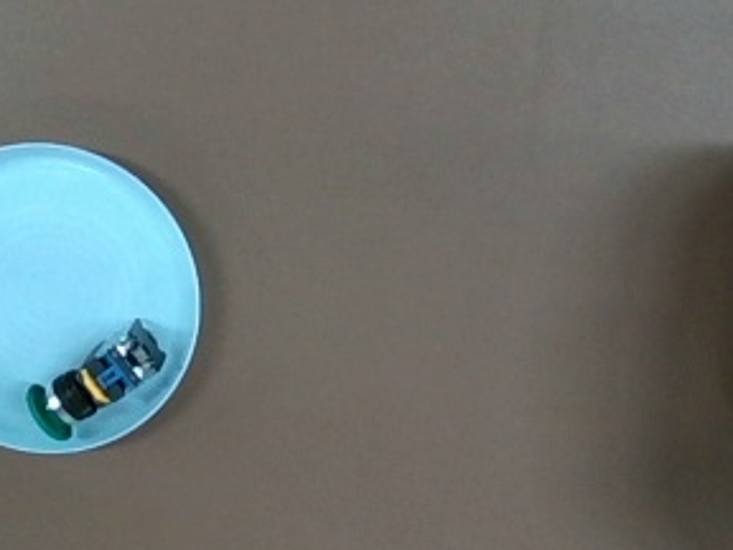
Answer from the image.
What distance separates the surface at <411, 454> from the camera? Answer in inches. 24.1 in
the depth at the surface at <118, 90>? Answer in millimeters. 569 mm
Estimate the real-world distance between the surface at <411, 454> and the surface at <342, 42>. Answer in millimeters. 251 mm
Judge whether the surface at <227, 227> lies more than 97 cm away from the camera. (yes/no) No
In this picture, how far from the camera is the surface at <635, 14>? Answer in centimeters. 57.4 cm
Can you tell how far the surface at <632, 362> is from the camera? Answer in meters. 0.608 m
